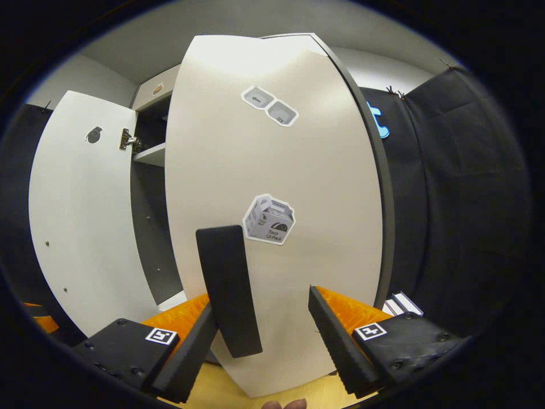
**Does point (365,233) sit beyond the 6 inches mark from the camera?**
yep

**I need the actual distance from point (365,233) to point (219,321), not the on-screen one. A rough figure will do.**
About 8 inches apart.

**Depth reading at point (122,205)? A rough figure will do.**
Approximately 11 inches.

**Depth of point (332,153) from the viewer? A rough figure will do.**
Its depth is about 9 inches.

